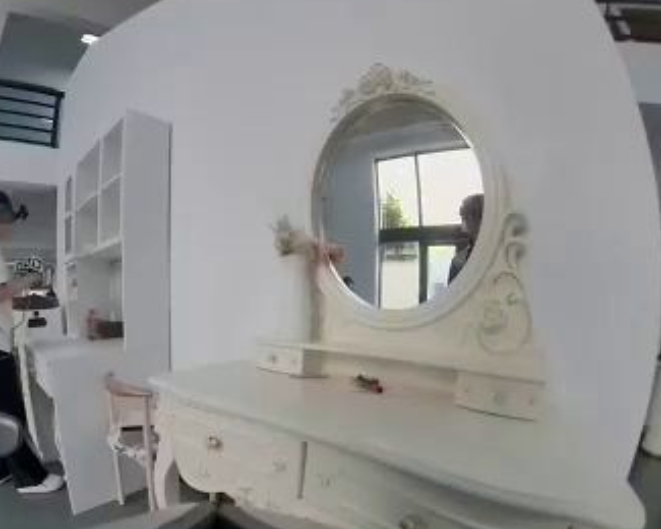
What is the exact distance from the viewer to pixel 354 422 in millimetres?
480

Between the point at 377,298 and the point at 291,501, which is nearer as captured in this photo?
the point at 291,501

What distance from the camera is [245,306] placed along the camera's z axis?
3.603 feet

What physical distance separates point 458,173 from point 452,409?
0.560 metres

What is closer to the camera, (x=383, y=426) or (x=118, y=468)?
(x=383, y=426)

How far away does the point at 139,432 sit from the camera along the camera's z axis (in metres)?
0.812

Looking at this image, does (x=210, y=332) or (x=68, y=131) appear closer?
(x=210, y=332)

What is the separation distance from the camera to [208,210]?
1241 millimetres

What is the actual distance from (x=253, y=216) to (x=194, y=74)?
0.881 meters

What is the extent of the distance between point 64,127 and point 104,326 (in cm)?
275.3

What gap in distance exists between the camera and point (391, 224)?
34.81 inches

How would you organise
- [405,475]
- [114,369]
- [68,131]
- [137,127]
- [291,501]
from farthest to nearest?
[68,131] → [137,127] → [114,369] → [291,501] → [405,475]

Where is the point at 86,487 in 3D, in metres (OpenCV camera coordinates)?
(-0.995, 0.902, 0.780)

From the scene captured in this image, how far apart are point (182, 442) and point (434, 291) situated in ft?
2.375

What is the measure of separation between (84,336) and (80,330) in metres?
0.049

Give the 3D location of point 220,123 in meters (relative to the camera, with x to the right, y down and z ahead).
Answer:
(-0.418, -0.609, 1.245)

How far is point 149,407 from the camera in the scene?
2.549 feet

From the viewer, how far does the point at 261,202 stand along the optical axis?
43.47 inches

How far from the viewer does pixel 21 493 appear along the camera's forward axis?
67.3 centimetres

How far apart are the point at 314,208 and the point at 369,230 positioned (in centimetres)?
17.7

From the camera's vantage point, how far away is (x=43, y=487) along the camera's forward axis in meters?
0.748

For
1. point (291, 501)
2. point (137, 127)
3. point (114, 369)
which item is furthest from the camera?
point (137, 127)

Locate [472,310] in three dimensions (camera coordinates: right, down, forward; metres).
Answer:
(0.335, 0.093, 0.732)
